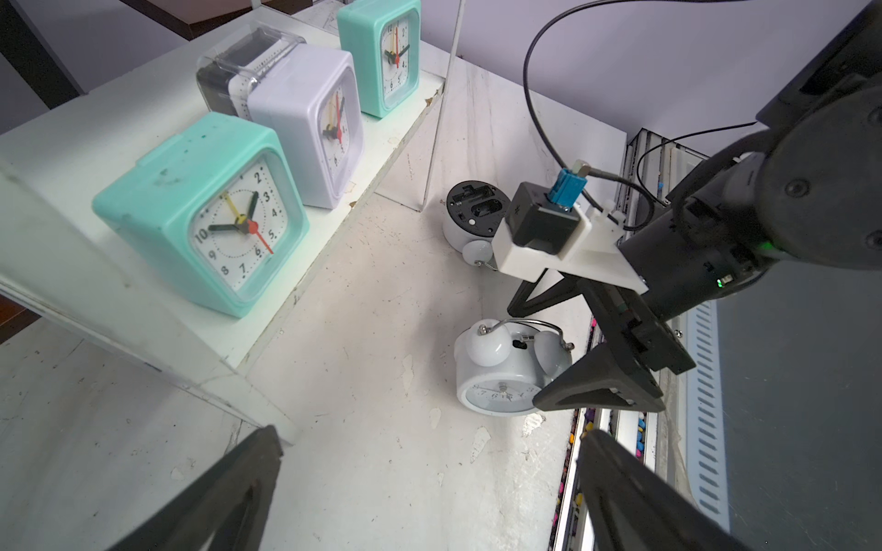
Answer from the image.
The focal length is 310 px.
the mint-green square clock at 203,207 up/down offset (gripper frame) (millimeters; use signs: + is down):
-57
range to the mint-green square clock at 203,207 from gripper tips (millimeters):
110
